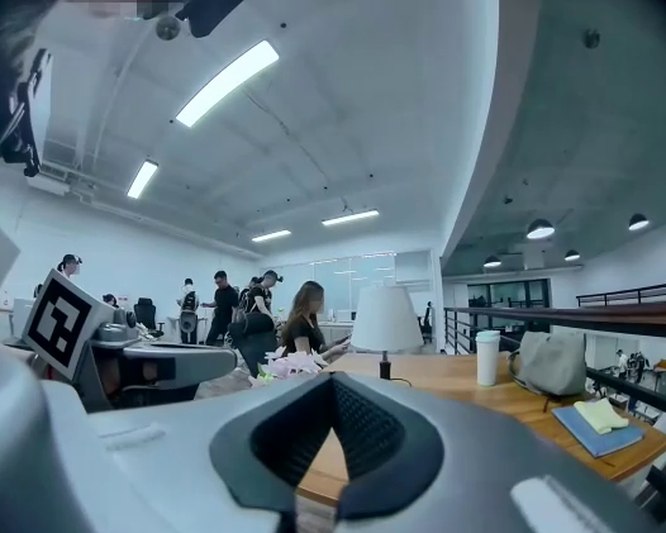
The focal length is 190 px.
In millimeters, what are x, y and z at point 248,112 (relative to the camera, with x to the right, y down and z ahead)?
(-1197, -2242, 2221)

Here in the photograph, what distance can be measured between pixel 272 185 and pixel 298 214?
1209 millimetres

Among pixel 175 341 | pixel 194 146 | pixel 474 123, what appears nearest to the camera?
pixel 474 123

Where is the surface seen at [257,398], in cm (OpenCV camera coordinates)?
(-3.1, 5.4, 6.6)

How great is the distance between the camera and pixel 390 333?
448 mm

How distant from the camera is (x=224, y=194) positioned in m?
4.060

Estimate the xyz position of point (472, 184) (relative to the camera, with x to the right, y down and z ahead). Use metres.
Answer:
(1.326, -0.801, 1.519)

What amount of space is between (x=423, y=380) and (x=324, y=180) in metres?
3.976

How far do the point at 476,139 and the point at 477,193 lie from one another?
0.662 meters

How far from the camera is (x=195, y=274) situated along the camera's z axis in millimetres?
4300

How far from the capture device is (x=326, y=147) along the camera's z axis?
3022mm

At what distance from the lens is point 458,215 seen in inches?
85.07

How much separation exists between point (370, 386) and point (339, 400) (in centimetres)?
2.2

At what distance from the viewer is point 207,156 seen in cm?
288.7

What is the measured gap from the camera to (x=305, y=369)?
1.386 ft

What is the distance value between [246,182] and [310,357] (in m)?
4.297

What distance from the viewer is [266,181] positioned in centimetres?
380.5

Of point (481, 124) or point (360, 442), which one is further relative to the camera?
point (481, 124)

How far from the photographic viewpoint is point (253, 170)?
344.5cm

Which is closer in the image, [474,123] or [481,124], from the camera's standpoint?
[481,124]

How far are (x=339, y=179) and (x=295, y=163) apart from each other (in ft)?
3.161

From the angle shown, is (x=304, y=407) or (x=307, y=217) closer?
(x=304, y=407)

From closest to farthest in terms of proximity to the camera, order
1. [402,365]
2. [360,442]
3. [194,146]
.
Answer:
[360,442], [402,365], [194,146]
